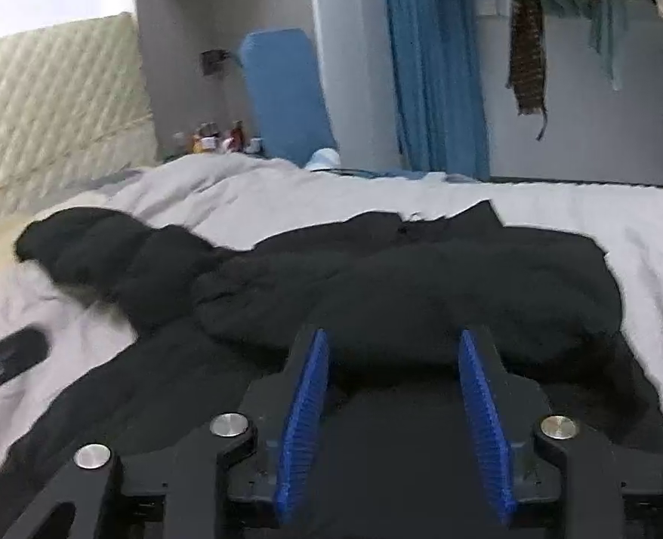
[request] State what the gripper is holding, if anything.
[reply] nothing, its jaws are open
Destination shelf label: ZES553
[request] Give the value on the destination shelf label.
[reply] ZES553
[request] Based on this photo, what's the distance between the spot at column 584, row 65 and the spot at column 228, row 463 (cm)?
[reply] about 232.3 cm
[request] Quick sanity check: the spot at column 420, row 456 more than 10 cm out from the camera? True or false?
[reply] true
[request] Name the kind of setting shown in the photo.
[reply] a bedroom, on a bed
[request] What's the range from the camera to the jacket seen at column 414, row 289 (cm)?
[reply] about 40.1 cm
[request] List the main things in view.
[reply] A black padded garment, a pale bedspread, a quilted headboard, a blue curtain, a blue upright panel, some small bottles and hanging cloths are in view.
